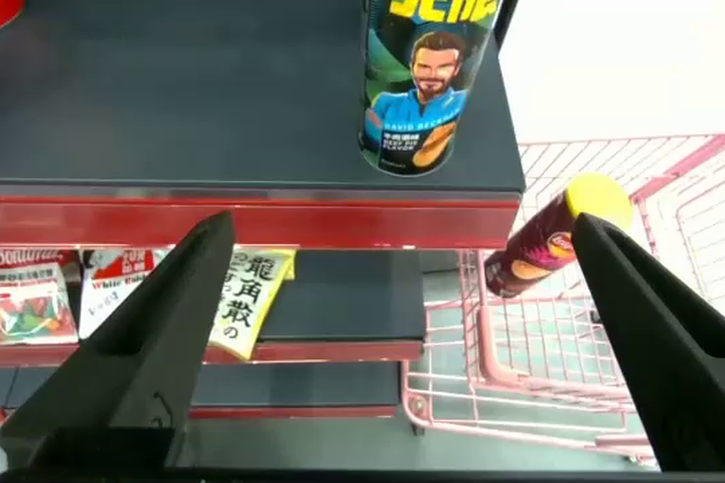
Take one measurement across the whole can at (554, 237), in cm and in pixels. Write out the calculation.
Actual span ≈ 6.0 cm
Edges: (540, 212), (569, 262)
Apparent span = √((569 − 540)² + (262 − 212)²) = 58 px
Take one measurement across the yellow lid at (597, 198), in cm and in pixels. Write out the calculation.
Actual span ≈ 6.1 cm
Edges: (565, 191), (629, 205)
Apparent span = √((629 − 565)² + (205 − 191)²) = 66 px
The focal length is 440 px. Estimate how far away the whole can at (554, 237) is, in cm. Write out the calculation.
Distance = focal length × actual span / apparent span = 440 × 6.0 / 58 = 45.5 cm
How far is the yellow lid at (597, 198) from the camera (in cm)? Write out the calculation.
Distance = focal length × actual span / apparent span = 440 × 6.1 / 66 = 40.7 cm
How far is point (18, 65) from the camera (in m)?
0.322
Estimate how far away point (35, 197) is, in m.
0.274
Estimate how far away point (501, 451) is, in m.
1.064
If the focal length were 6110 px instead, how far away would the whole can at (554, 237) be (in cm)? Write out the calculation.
Distance = focal length × actual span / apparent span = 6110 × 6.0 / 58 = 632.1 cm
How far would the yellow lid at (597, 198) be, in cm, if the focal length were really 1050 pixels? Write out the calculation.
Distance = focal length × actual span / apparent span = 1050 × 6.1 / 66 = 97.0 cm
